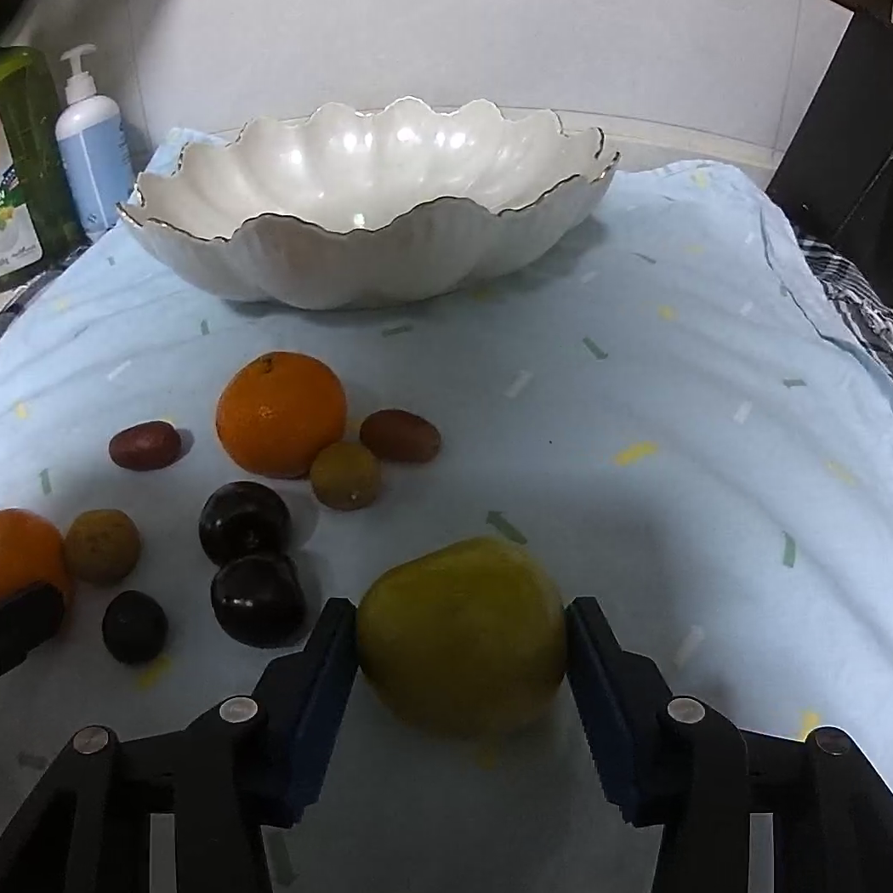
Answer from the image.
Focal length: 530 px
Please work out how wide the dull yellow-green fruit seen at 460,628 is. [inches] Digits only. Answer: 1.7
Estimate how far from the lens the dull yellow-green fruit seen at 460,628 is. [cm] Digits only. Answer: 9.9
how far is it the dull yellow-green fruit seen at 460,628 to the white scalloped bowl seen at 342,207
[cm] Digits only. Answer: 32.2
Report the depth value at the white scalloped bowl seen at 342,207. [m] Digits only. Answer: 0.327
